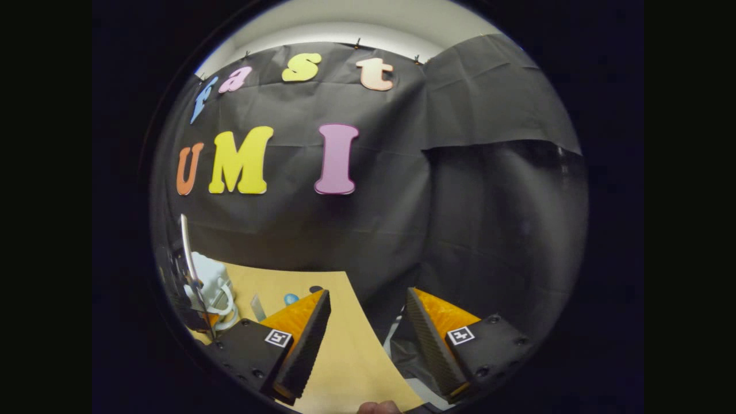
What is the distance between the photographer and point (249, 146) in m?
0.644

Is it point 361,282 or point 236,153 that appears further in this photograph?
point 361,282

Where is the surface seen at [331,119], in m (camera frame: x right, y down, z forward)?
(-0.152, -0.530, 0.712)

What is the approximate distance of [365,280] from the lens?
91.0cm

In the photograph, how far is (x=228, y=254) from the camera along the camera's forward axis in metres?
0.704

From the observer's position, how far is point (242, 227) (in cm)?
70.4

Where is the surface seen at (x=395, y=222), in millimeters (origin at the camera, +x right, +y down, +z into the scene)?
(141, -12, 888)

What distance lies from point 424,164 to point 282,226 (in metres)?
0.750

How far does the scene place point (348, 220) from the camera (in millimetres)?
831

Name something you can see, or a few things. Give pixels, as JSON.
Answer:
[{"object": "tube", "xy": [257, 307]}, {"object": "suitcase", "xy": [210, 276]}]

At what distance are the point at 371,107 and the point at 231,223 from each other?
882mm

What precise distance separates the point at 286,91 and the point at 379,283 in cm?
120.3

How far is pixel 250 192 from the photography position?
2.277 ft

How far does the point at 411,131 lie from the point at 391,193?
38.4 centimetres

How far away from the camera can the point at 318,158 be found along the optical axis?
2.439 ft

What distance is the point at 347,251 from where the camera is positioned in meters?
0.857

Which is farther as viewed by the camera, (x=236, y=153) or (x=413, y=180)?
(x=413, y=180)
